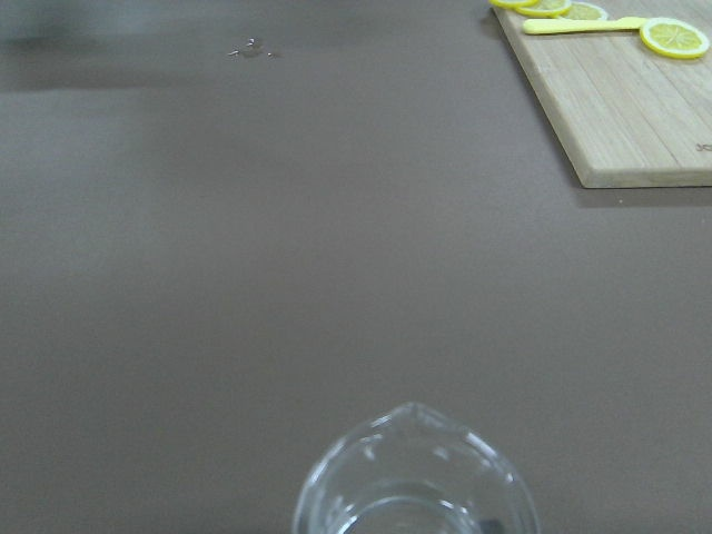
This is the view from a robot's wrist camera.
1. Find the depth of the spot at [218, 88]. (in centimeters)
46.3 centimeters
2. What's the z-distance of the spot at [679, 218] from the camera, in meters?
0.345 meters
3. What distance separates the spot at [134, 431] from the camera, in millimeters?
245 millimeters
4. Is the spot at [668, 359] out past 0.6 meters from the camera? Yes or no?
no
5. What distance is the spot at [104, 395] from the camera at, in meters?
0.258 meters
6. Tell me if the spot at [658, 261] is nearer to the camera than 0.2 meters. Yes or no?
no
